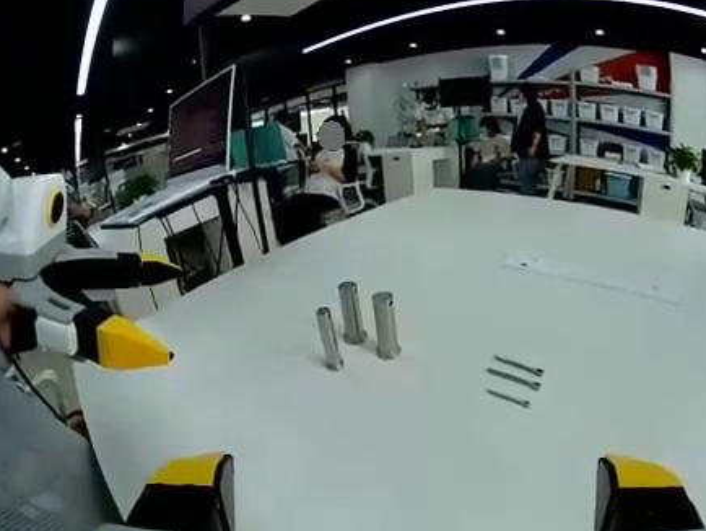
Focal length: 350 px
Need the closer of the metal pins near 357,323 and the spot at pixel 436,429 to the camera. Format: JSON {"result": "spot at pixel 436,429"}
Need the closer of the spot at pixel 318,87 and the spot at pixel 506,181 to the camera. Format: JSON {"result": "spot at pixel 506,181"}
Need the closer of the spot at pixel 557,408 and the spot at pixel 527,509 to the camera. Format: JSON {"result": "spot at pixel 527,509"}
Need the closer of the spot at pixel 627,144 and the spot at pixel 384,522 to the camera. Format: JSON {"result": "spot at pixel 384,522"}
